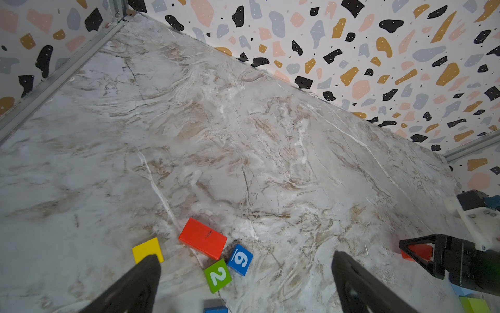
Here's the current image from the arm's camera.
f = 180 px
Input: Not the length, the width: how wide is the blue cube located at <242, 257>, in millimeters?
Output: Approx. 30 millimeters
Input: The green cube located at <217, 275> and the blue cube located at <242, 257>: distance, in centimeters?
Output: Approx. 4.1 centimeters
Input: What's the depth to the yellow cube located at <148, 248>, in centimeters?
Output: Approx. 22.9 centimeters
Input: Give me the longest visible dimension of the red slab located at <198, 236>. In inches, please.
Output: Approx. 2.4 inches
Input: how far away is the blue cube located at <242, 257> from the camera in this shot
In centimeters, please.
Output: Approx. 26.3 centimeters
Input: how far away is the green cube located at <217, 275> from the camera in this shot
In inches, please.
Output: Approx. 9.6 inches
